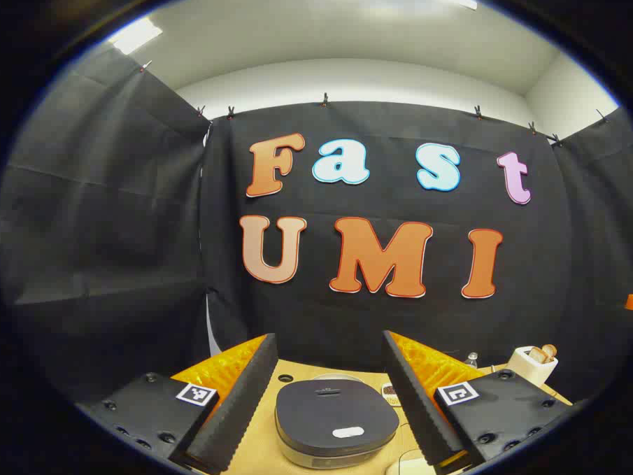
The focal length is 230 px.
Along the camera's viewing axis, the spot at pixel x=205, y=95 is 105.4 cm out.
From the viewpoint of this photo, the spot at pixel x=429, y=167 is 76.5 cm away.
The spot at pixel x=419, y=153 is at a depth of 77.9 cm.
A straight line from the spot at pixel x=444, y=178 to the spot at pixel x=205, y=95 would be 151.3 cm long.
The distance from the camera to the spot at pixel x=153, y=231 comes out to 72.1 cm.
